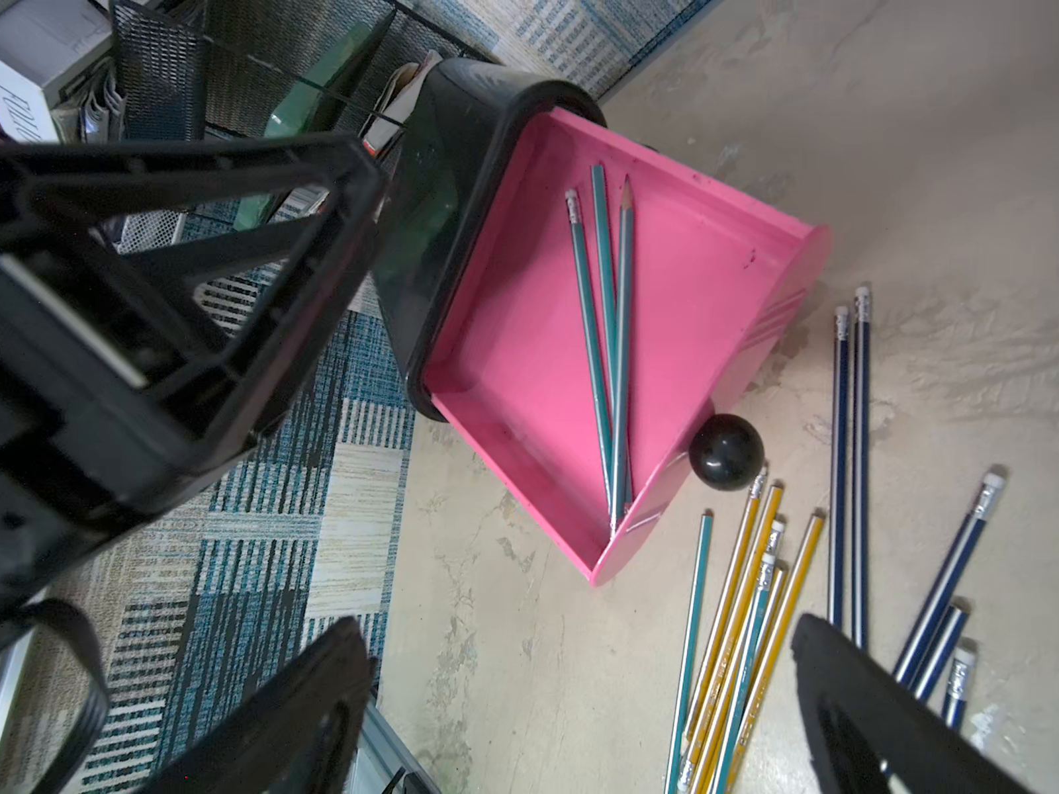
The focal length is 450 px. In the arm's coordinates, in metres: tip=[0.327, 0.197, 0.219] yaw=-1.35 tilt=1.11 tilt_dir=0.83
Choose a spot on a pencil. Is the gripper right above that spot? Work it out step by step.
Pencil: at (570, 194)
Going straight down, the gripper lands at: (894, 608)
Error right in the image ~ -0.078 m
Error up in the image ~ 0.204 m
Image right, in the arm's axes = (cos(yaw), sin(yaw)) = (cos(-1.35), sin(-1.35)) = (0.219, -0.976)
Image up, in the arm's axes = (-sin(yaw), cos(yaw)) = (0.976, 0.219)
Move = error right * image right + error up * image up = -0.078 * (0.219, -0.976) + 0.204 * (0.976, 0.219) = (0.182, 0.121) m
Target = tip + move = (0.327, 0.197) + (0.182, 0.121) = (0.509, 0.318) m
Distance to move = sqrt(0.182**2 + 0.121**2) = 0.219 m
Lined up (within 0.02 m)? 0.219 >= 0.02, so no
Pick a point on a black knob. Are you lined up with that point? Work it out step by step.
Black knob: at (725, 453)
Going straight down, the gripper lands at: (894, 608)
Error right in the image ~ -0.017 m
Error up in the image ~ 0.057 m
Image right, in the arm's axes = (cos(yaw), sin(yaw)) = (cos(-1.35), sin(-1.35)) = (0.219, -0.976)
Image up, in the arm's axes = (-sin(yaw), cos(yaw)) = (0.976, 0.219)
Move = error right * image right + error up * image up = -0.017 * (0.219, -0.976) + 0.057 * (0.976, 0.219) = (0.052, 0.029) m
Target = tip + move = (0.327, 0.197) + (0.052, 0.029) = (0.379, 0.226) m
Distance to move = sqrt(0.052**2 + 0.029**2) = 0.060 m
Lined up (within 0.02 m)? 0.060 >= 0.02, so no
